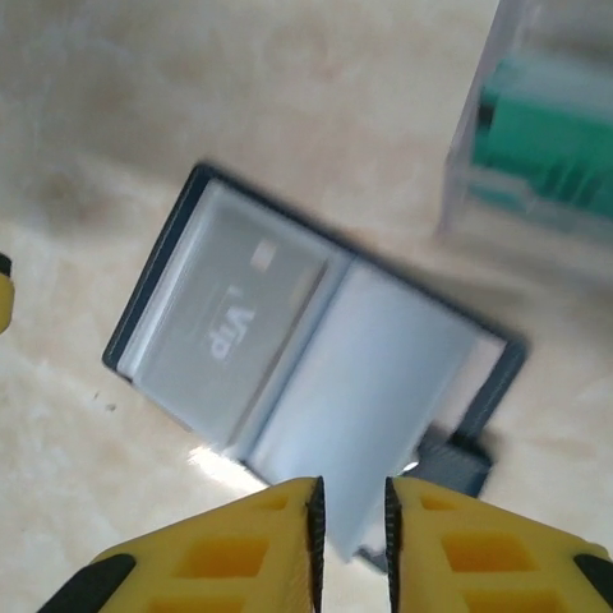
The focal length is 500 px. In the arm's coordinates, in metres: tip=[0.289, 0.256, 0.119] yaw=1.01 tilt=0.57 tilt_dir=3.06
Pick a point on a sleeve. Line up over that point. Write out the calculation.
Sleeve: at (365, 396)
Where the gripper would land: (426, 422)
Error right in the image ≈ -0.023 m
Error up in the image ≈ 0.009 m
Image right, in the arm's axes = (cos(yaw), sin(yaw)) = (cos(1.01), sin(1.01)) = (0.532, 0.847)
Image up, in the arm's axes = (-sin(yaw), cos(yaw)) = (-0.847, 0.532)
Move = error right × image right + error up × image up = -0.023 × (0.532, 0.847) + 0.009 × (-0.847, 0.532) = (-0.020, -0.015) m
Target = tip + move = (0.289, 0.256) + (-0.020, -0.015) = (0.269, 0.241) m
Distance to move = √((-0.020)² + (-0.015)²) = 0.025 m
Already lined up (within 0.02 m)? 0.025 ≥ 0.02, so no
